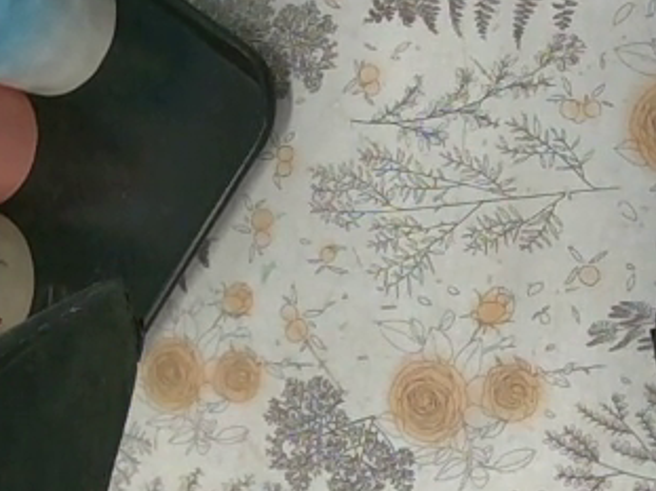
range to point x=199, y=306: 0.500 m
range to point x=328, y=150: 0.469 m
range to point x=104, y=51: 0.536 m
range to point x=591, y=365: 0.403 m
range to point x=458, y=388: 0.431 m
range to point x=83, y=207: 0.540 m
